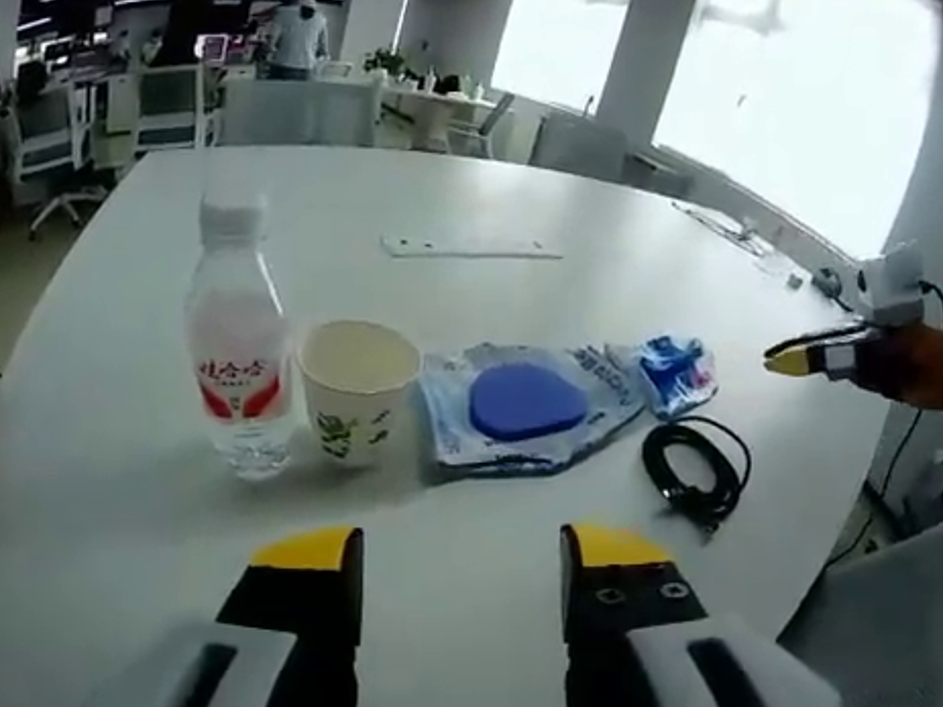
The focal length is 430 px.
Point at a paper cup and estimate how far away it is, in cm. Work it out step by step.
Location: (361, 365)
Endpoints: (332, 459), (370, 322)
Apparent size = √((370 − 332)² + (459 − 322)²) = 142 px
Actual size ≈ 9.1 cm
Depth = focal length × actual size / apparent size = 430 × 9.1 / 142 = 27.6 cm
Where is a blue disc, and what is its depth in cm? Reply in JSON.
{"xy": [520, 400], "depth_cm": 34.8}
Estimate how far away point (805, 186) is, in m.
1.86
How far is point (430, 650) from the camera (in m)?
0.18
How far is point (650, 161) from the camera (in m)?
2.30
